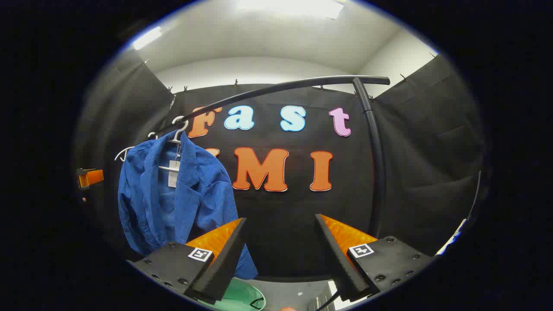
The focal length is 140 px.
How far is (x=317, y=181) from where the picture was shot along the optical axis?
893 millimetres

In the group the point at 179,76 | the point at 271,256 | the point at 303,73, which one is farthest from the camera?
the point at 303,73

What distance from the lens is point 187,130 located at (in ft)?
3.000

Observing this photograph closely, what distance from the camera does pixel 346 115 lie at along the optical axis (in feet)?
3.439

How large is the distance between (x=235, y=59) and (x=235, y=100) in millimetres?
2352

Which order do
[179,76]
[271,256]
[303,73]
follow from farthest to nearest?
[303,73] → [179,76] → [271,256]

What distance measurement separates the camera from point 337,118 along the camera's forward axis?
1.033 m

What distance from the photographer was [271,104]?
104.9 cm

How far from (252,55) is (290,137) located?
87.38 inches

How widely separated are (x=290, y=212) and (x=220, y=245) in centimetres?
85.2

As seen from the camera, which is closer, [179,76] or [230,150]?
[230,150]

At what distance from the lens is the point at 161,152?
319 mm

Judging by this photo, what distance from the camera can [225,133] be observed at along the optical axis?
948mm

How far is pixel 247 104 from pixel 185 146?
2.752 ft

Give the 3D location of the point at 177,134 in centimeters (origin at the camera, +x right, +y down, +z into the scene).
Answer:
(-32.2, -8.9, 35.1)

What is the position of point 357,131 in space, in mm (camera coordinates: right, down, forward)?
(666, -265, 1012)

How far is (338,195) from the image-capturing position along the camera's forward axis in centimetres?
87.3

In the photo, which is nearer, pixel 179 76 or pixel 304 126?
pixel 304 126

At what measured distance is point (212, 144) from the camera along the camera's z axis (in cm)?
91.5

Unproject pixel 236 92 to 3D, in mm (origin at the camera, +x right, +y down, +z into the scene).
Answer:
(-376, -679, 1083)

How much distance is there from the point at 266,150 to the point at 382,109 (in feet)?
4.104

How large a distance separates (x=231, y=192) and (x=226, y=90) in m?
1.135

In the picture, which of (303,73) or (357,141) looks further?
(303,73)
